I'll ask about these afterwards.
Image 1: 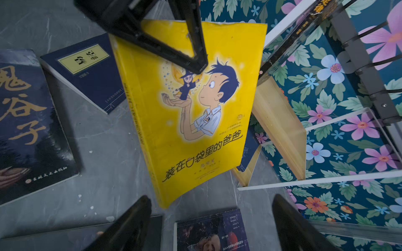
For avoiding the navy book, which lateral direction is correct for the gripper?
Right
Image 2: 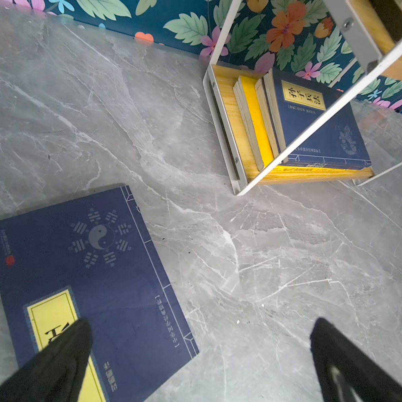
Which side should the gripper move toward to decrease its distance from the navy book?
Left
